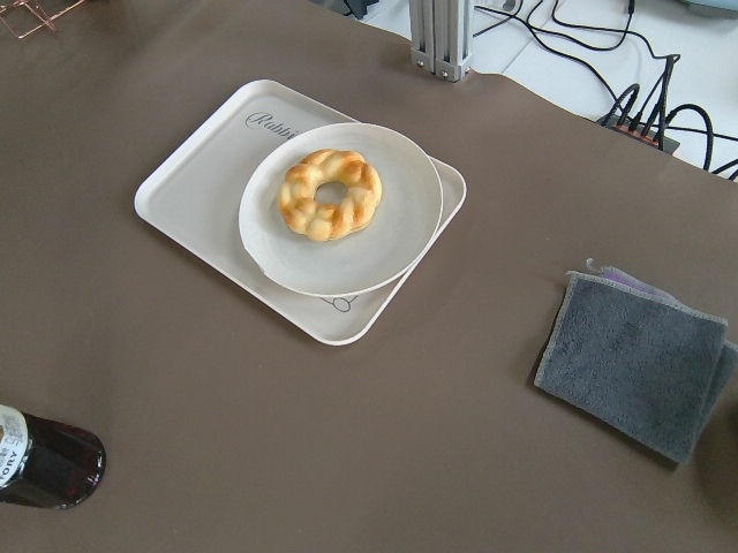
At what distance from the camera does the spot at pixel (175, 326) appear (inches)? 20.0 in.
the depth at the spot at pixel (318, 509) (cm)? 41.8 cm.
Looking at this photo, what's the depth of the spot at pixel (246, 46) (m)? 0.676 m.
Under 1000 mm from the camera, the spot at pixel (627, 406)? Yep.
